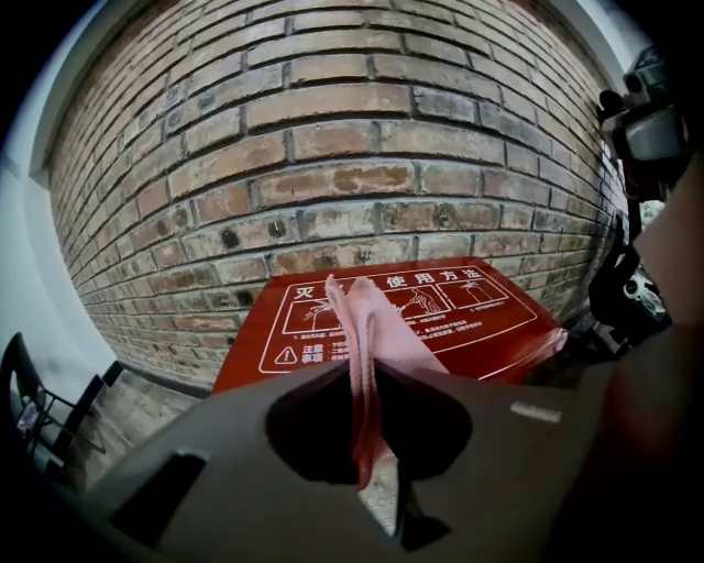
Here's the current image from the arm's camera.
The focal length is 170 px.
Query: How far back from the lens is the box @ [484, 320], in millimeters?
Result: Somewhere near 138 millimeters.
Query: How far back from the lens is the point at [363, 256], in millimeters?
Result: Somewhere near 271 millimeters.
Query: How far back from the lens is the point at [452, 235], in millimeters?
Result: Somewhere near 263 millimeters.
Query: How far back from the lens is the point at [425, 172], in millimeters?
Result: Somewhere near 214 millimeters.
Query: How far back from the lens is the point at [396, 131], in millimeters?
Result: Somewhere near 185 millimeters.
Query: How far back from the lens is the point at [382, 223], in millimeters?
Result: Somewhere near 248 millimeters.
